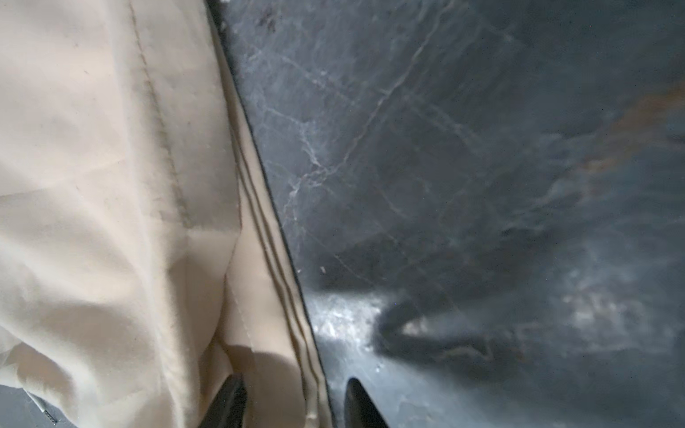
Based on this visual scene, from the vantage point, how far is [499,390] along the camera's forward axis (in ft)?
0.311

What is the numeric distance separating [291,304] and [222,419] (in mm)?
45

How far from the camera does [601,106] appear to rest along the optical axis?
0.071 meters

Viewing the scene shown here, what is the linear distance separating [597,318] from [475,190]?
0.039 m

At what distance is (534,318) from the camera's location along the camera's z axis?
0.086 meters

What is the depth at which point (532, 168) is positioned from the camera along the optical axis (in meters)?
0.078

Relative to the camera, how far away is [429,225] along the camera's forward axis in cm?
8.9

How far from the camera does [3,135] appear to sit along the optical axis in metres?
0.126

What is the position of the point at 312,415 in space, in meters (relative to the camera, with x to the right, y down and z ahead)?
(-0.013, 0.078, 0.121)

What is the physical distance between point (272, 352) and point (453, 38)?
0.114 m

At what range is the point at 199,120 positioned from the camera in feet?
0.314

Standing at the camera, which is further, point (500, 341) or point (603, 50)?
point (500, 341)

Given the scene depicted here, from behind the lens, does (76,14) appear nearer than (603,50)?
No

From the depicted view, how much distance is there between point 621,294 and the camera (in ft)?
0.257

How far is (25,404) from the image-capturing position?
335 millimetres

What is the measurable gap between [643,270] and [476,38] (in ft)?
0.196

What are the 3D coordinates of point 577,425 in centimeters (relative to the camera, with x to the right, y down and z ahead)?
(6.1, 5.3, 9.0)

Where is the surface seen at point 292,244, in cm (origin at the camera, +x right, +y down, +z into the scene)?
(-1.9, 1.1, 10.7)

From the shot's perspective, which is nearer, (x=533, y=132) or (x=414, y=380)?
(x=533, y=132)

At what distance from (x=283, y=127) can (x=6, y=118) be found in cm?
14.7

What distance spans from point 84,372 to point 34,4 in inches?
6.59
